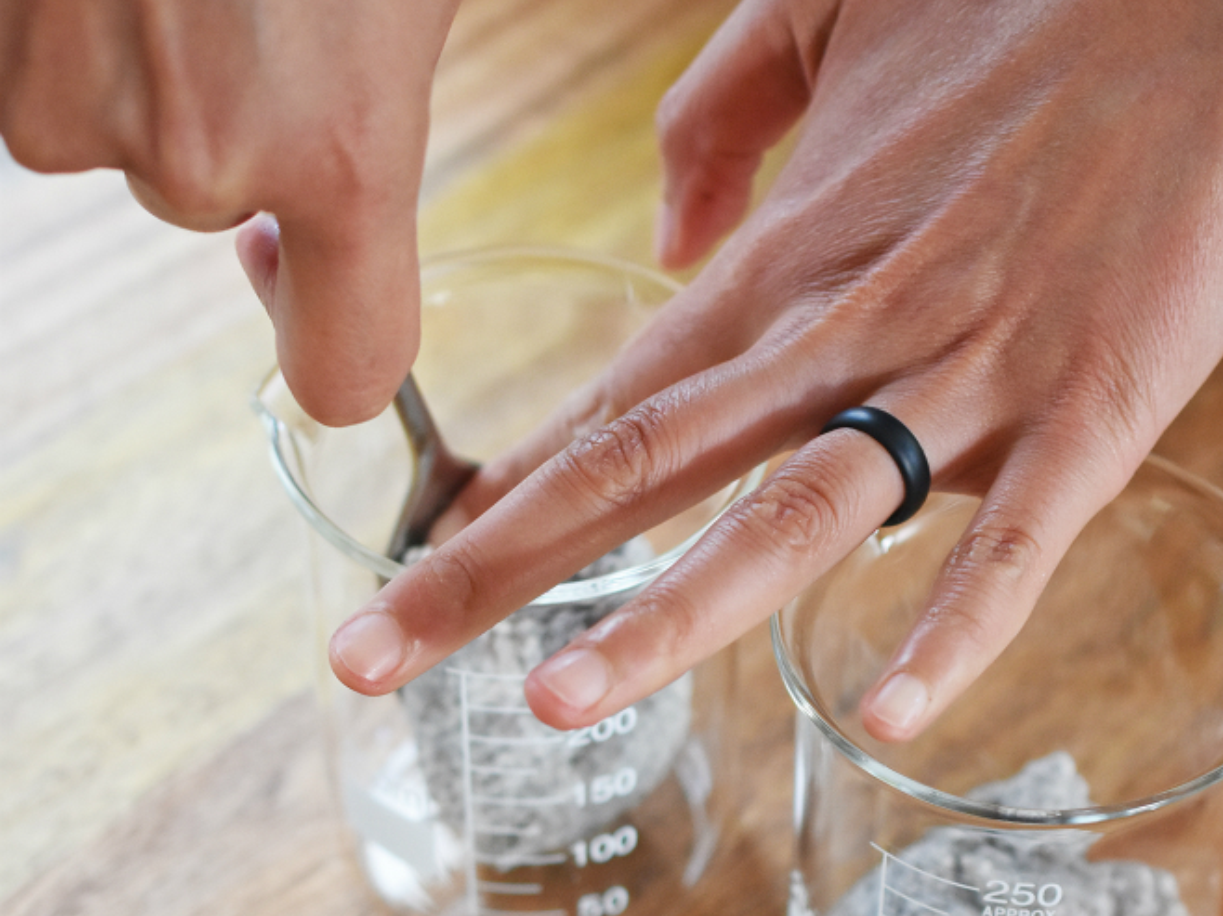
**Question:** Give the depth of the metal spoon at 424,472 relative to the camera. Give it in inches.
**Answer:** About 18.2 inches.

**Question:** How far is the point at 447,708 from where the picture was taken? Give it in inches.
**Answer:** Somewhere near 17.9 inches.

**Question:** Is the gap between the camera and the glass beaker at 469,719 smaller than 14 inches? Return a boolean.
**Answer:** False

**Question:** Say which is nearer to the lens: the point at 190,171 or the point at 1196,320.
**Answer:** The point at 190,171 is nearer.

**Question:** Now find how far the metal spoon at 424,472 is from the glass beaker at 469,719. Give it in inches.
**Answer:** About 1.7 inches, straight-line.

